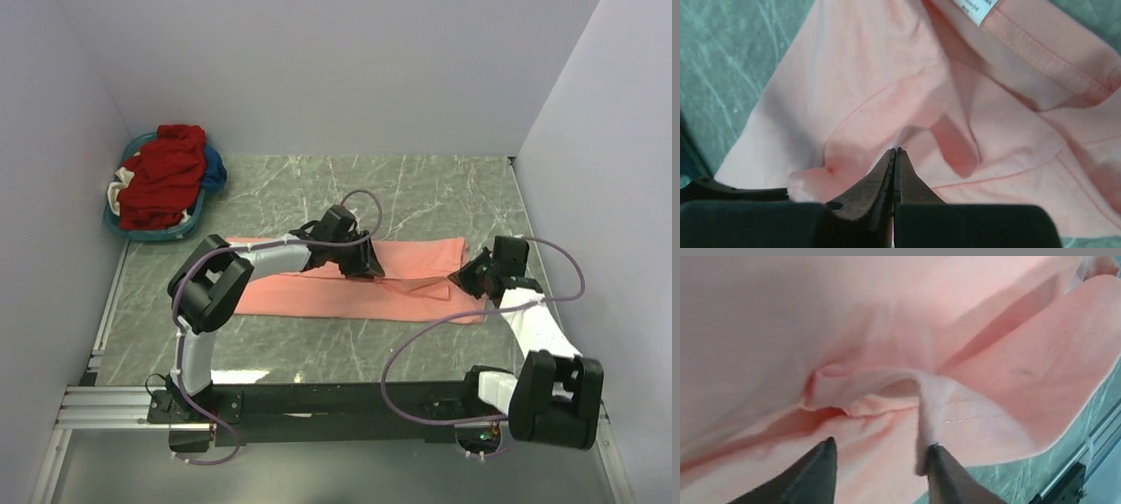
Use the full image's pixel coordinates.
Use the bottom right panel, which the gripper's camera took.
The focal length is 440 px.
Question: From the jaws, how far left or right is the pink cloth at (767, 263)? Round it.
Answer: left 0.04 metres

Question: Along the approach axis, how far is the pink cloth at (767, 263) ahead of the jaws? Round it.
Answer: 0.04 metres

